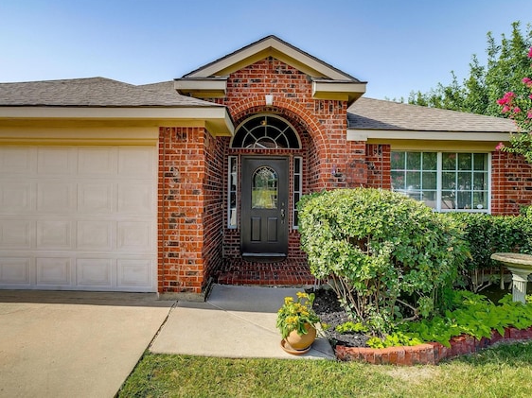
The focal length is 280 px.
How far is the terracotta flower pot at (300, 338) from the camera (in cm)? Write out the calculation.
Endpoints: (285, 344), (316, 328)
Real size ≈ 37.6 cm
Size in pixels = √((316 − 285)² + (344 − 328)²) = 35 px
Depth = focal length × real size ÷ size in pixels = 280 × 37.6 ÷ 35 = 300.8 cm
